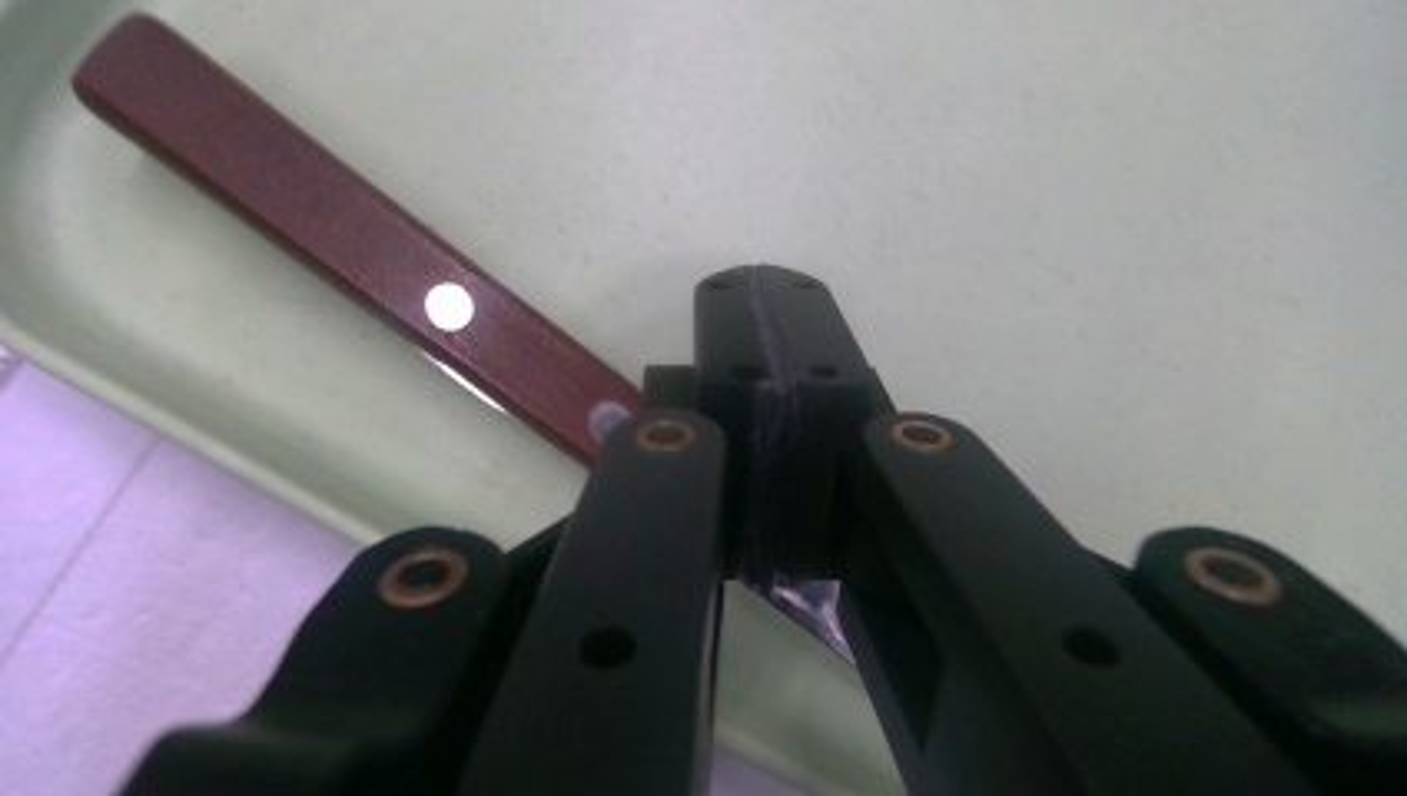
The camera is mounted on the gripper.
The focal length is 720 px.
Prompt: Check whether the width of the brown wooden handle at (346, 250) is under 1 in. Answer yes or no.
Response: Yes.

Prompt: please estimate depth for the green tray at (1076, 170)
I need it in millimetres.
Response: 117 mm.

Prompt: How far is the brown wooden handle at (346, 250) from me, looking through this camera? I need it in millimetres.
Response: 104 mm.

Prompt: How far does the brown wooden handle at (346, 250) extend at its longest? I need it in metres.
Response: 0.087 m.

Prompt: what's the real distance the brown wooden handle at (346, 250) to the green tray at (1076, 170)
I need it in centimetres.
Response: 11.5 cm.

